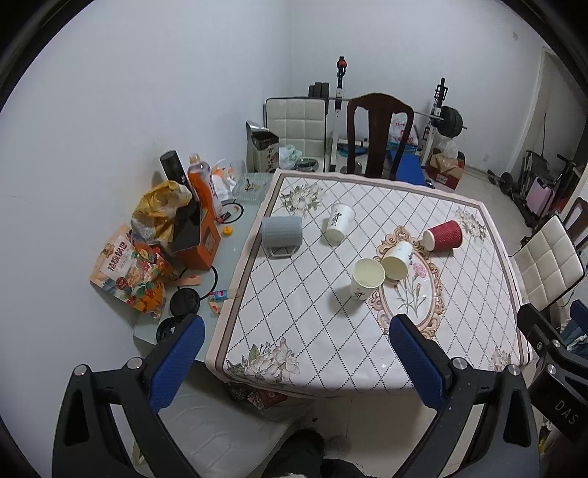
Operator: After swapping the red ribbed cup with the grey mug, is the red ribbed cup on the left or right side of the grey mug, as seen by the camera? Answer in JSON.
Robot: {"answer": "left"}
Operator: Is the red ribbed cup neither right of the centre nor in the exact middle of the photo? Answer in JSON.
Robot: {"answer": "no"}
